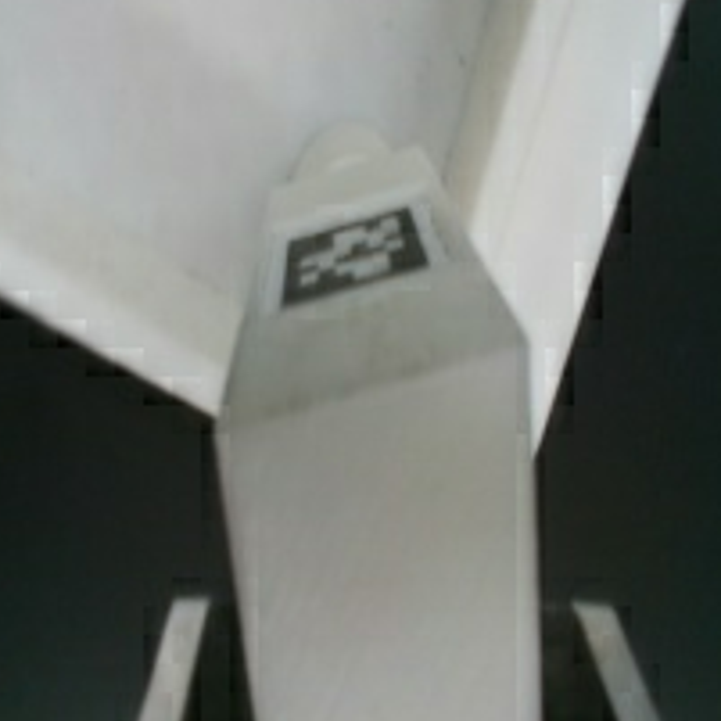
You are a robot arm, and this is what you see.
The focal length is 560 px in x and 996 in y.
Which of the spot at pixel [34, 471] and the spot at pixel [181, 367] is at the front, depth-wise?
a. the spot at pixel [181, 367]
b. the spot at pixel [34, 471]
a
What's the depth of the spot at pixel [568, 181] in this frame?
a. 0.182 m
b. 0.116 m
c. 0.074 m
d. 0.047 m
b
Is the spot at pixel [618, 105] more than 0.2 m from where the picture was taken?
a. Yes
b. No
b
